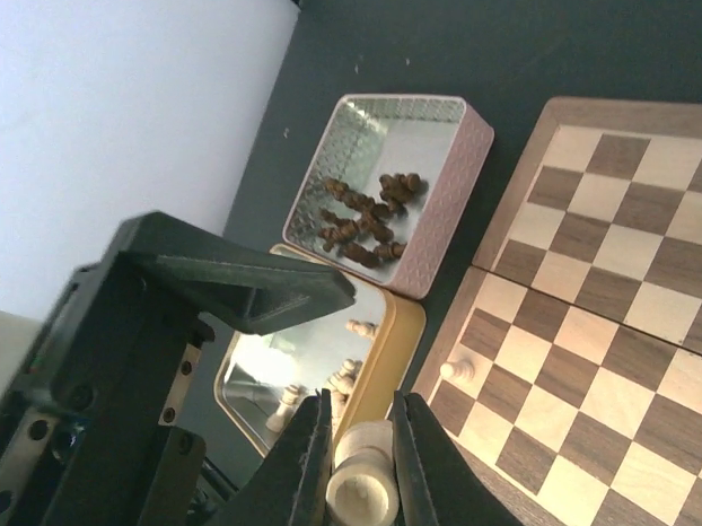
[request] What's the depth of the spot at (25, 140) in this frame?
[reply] That's 55.1 centimetres.
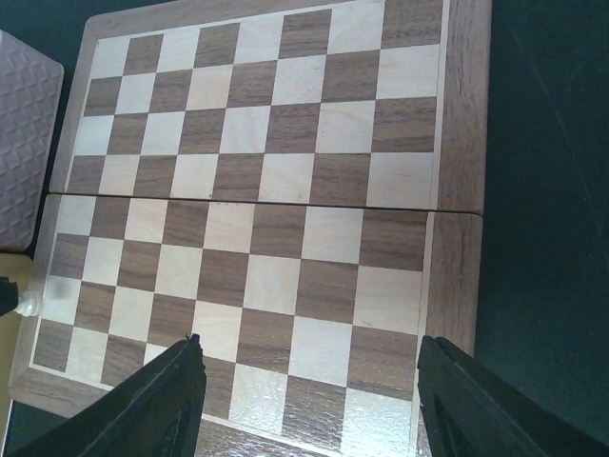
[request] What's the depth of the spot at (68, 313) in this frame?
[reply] That's 24.5 centimetres.
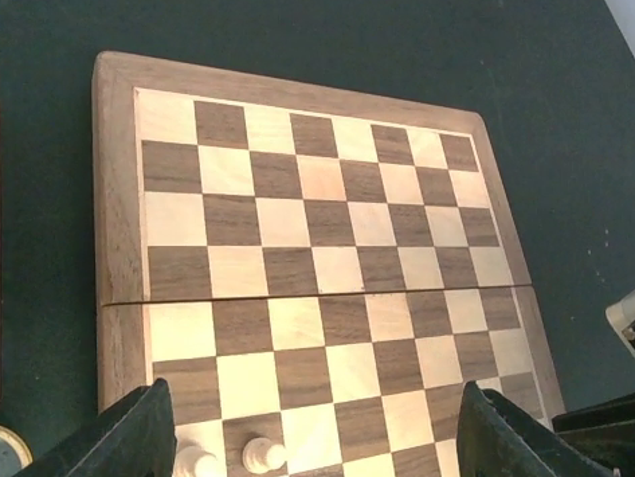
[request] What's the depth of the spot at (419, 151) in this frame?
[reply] That's 37.4 centimetres.
